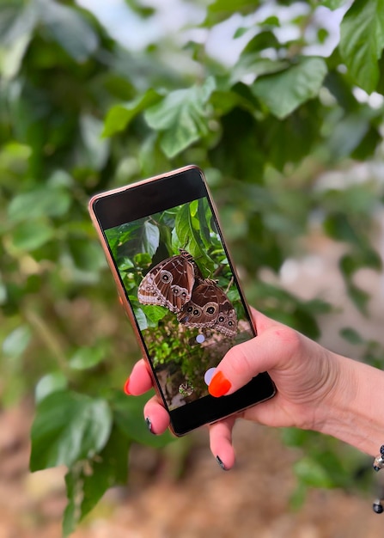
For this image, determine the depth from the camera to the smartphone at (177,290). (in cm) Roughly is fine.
55 cm.

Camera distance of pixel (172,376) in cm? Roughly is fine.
Roughly 55 cm.

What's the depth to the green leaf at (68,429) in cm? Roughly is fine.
Approximately 57 cm.

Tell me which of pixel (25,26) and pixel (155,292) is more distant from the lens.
Pixel (25,26) is further away.

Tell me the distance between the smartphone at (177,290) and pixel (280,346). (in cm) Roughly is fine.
Approximately 8 cm.

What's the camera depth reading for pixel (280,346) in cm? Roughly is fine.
It's 53 cm away.

